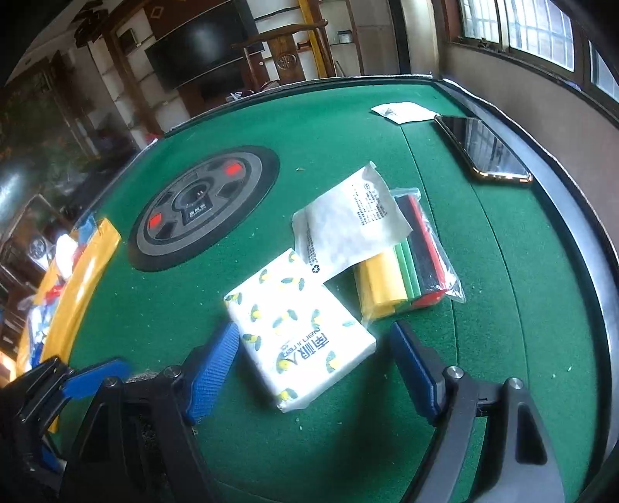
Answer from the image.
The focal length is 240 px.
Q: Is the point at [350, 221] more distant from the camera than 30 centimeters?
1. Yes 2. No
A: 2
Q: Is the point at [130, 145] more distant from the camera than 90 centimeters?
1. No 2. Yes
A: 2
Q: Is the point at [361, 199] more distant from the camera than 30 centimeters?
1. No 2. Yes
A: 1
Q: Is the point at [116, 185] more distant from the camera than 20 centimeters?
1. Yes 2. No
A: 1
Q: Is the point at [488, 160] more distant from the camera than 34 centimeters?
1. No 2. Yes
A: 1
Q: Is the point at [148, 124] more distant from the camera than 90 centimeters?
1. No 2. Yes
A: 2
